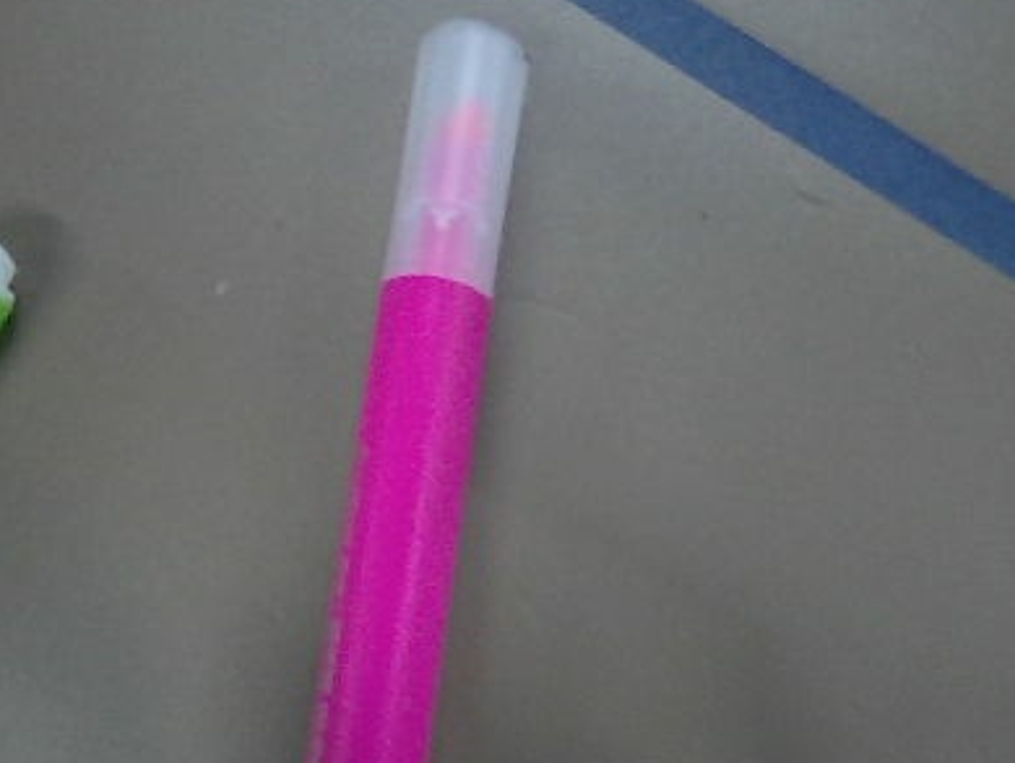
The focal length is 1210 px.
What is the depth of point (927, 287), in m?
0.174
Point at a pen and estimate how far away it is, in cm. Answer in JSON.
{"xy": [376, 709], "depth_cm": 15.5}
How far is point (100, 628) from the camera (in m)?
0.168
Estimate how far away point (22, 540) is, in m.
0.169
